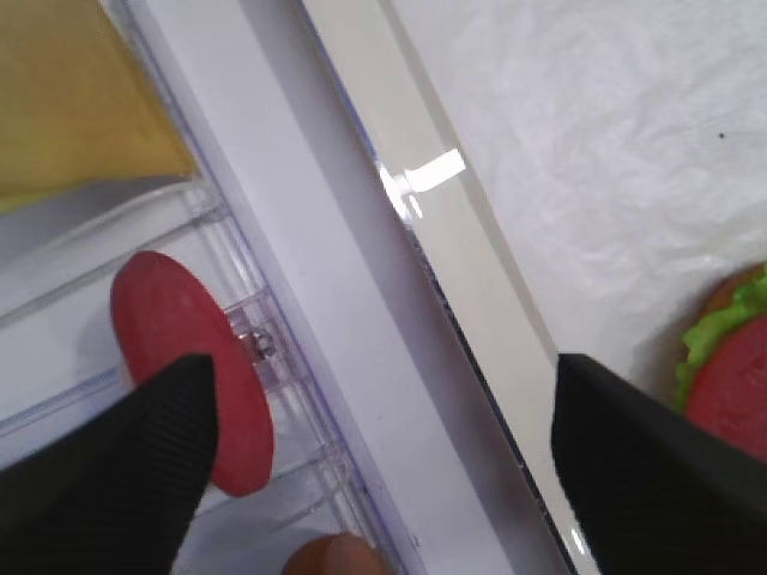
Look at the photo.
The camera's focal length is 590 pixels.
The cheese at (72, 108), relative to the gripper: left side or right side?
Left
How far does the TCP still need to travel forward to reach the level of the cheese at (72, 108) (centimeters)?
Around 9.3 cm
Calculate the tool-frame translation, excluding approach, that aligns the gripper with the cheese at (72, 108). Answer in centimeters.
10.0 cm left, 4.6 cm up
